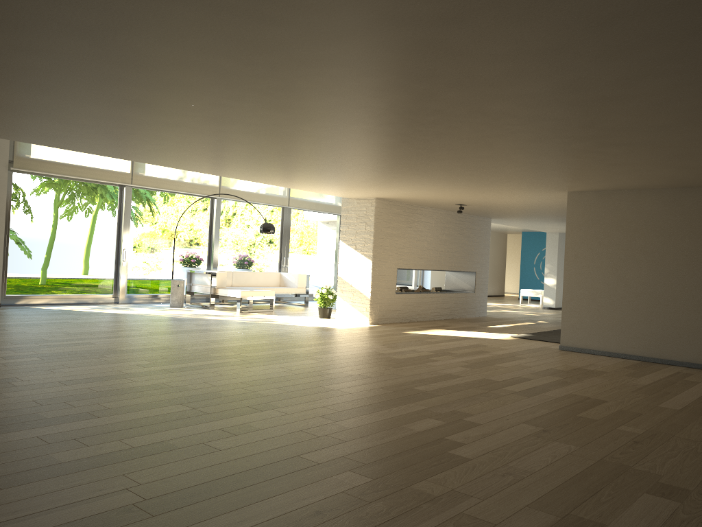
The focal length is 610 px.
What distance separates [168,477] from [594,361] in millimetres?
5303

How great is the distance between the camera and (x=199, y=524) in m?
2.15

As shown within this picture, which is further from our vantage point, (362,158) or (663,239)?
(663,239)

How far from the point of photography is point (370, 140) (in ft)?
16.3

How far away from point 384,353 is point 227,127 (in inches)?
116

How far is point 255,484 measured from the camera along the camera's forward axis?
255 cm

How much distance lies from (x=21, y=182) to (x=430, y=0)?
9.00m

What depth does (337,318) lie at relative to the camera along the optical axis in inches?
383

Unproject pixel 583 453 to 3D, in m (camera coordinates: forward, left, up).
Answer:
(3.24, -1.24, -1.05)

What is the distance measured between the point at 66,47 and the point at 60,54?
0.50 ft

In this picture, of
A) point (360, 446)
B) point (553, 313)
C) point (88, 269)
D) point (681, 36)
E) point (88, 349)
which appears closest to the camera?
point (681, 36)

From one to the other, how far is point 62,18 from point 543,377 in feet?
15.3

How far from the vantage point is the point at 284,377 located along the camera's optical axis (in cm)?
488

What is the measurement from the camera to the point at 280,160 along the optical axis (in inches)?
245

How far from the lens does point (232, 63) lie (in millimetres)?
3171

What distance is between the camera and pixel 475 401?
4.37 m

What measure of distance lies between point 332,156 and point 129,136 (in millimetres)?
1846

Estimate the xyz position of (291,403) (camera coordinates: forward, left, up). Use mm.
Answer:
(4017, 396, -974)

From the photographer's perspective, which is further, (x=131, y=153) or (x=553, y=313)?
(x=553, y=313)

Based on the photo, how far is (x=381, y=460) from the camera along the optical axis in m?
2.94

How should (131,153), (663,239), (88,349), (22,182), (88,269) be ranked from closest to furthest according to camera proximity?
(88,349) → (131,153) → (663,239) → (22,182) → (88,269)

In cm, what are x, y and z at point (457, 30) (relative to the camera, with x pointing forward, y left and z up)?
(257, -45, 95)

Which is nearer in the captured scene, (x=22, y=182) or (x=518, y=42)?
(x=518, y=42)
